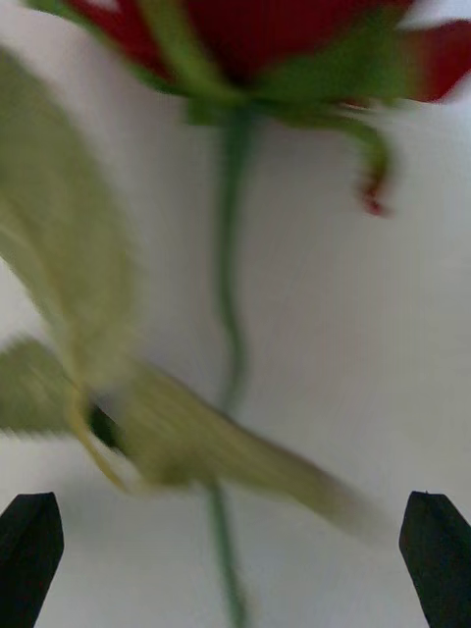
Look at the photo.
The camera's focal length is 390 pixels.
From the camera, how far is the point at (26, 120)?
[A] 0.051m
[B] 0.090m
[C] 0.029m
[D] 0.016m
B

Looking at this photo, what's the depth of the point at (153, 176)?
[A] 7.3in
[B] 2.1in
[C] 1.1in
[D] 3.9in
D

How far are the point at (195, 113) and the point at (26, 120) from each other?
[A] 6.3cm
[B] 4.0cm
B

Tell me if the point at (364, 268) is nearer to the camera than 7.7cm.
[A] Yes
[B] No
B

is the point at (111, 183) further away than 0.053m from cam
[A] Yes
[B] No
A

